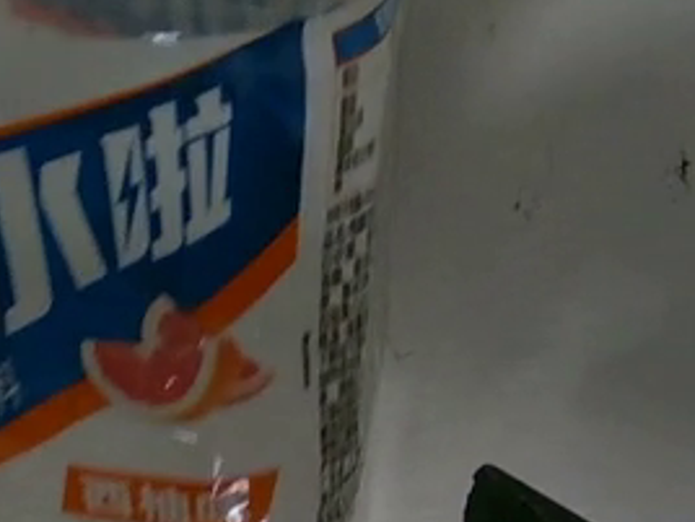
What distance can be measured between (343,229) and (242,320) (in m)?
0.013

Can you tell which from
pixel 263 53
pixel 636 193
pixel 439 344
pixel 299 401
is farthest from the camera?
pixel 439 344

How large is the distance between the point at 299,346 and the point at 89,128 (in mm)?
31

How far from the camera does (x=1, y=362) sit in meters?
0.103

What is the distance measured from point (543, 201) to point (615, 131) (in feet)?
0.047

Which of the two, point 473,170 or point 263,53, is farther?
point 473,170

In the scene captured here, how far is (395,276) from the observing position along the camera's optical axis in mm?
167

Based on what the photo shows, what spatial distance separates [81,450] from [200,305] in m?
0.025

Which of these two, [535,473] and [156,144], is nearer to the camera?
[156,144]

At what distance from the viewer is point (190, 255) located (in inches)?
3.68

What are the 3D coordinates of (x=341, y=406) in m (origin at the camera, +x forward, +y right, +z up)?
(0.113, -0.001, -0.016)

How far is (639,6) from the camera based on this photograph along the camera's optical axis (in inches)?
5.40

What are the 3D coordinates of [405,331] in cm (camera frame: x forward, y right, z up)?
(17.3, 0.9, -1.2)

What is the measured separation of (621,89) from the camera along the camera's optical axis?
0.144 meters

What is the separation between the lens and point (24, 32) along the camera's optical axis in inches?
3.40

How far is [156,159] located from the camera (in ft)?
0.289

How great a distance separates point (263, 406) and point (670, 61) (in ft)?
0.240

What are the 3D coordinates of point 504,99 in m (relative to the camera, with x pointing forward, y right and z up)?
(0.147, 0.021, 0.022)

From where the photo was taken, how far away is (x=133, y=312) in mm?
97

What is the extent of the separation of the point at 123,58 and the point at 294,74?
14 millimetres

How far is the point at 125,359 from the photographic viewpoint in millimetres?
100

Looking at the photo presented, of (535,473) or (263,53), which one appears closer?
(263,53)

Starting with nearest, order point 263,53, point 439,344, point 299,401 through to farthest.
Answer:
point 263,53, point 299,401, point 439,344
